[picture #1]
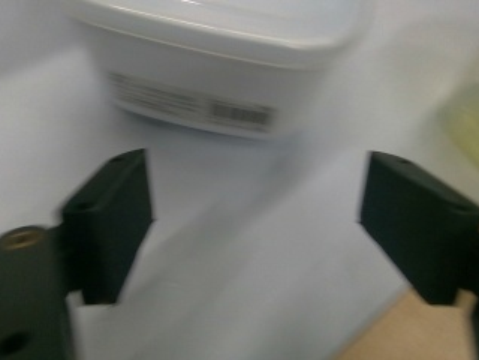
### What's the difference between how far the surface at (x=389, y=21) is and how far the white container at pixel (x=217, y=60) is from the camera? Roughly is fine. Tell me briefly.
It's 0.11 metres deeper.

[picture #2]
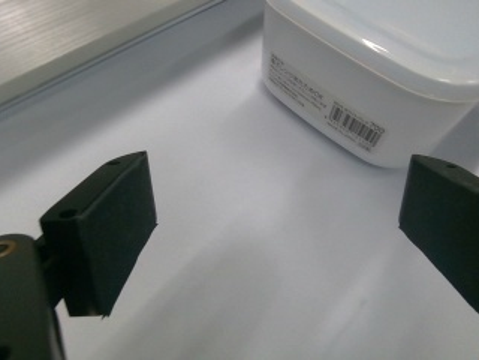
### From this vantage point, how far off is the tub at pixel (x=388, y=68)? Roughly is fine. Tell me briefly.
Approximately 0.12 metres.

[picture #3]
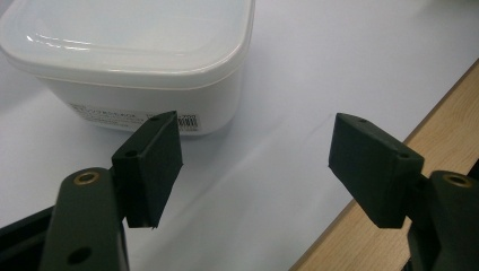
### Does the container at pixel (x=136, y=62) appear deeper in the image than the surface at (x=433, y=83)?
No.

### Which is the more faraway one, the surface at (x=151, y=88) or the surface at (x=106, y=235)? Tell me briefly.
Farther: the surface at (x=151, y=88)

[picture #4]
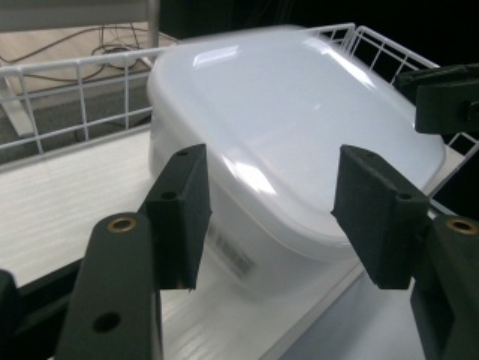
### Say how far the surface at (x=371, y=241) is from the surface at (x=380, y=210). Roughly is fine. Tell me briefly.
That's roughly 0.01 metres.

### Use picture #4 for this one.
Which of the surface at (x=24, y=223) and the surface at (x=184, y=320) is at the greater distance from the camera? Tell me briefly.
The surface at (x=24, y=223), I'd say.

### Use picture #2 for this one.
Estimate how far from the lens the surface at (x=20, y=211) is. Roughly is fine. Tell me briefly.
Around 0.15 metres.

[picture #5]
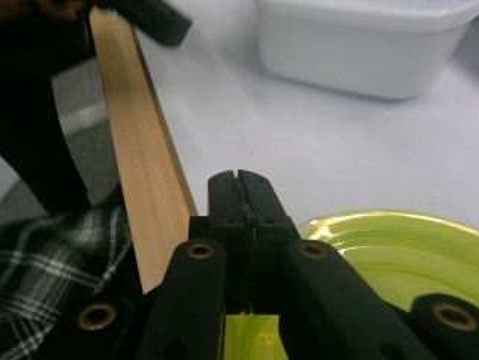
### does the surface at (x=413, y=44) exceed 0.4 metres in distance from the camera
No.

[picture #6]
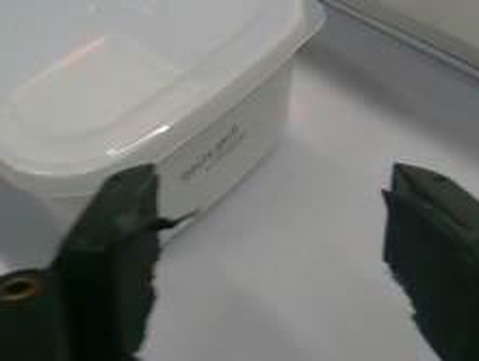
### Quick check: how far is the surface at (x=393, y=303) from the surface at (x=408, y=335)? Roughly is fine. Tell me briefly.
The distance is about 0.01 metres.

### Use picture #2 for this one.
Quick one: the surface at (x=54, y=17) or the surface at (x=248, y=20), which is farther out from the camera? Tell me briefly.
The surface at (x=248, y=20).

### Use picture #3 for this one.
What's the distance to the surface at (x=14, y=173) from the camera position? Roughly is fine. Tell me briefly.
It's roughly 0.14 metres from the lens.

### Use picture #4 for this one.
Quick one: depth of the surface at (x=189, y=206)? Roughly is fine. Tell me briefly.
Estimated at 0.09 metres.

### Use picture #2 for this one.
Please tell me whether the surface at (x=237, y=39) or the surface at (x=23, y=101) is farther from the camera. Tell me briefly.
The surface at (x=237, y=39) lies farther out.

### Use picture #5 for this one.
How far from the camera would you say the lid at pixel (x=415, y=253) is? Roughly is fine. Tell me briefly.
0.16 metres from the camera.

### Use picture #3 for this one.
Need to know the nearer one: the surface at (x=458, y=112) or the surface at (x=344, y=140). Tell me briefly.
The surface at (x=344, y=140) is the nearer one.

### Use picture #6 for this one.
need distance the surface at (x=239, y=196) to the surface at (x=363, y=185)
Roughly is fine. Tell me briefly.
roughly 0.05 metres

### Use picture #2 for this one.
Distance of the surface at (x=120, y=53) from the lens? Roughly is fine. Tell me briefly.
Its depth is about 0.21 metres.

